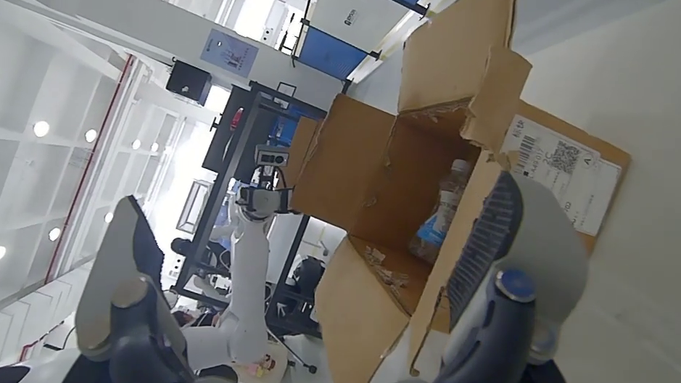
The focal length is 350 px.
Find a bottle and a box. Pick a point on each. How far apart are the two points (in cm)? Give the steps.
Bottle: pixel (427, 241), depth: about 56.4 cm
Box: pixel (372, 173), depth: about 62.9 cm
Offset in the image plane: about 13.6 cm
Depth offset = 62.9 - 56.4 = 6.5 cm
Total distance = sqrt(offset in the image plane^2 + depth offset^2) = sqrt(13.6^2 + 6.5^2) = 15.1 cm
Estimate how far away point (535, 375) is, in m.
0.072
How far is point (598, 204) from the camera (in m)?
0.333
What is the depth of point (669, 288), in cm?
26.4
